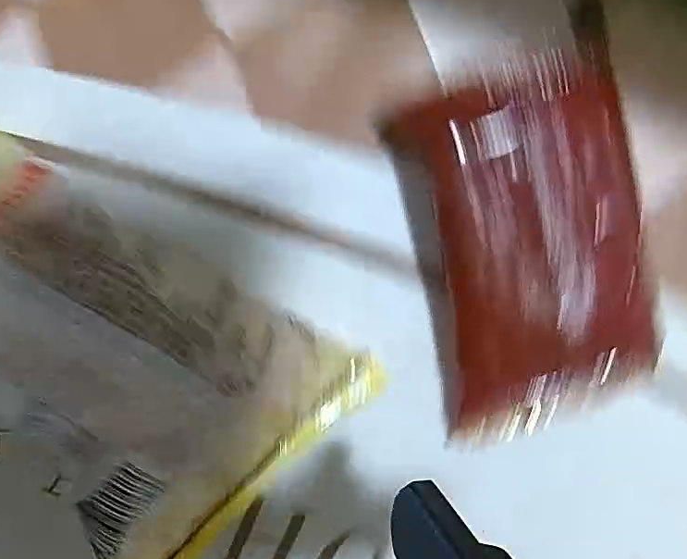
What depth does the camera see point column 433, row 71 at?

14.6cm.

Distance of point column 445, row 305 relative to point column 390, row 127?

4.9cm.

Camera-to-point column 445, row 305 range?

15.3cm.

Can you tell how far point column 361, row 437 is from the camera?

15.7cm.

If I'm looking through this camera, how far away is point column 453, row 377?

15.6cm.

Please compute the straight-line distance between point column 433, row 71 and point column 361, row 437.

10.1cm.

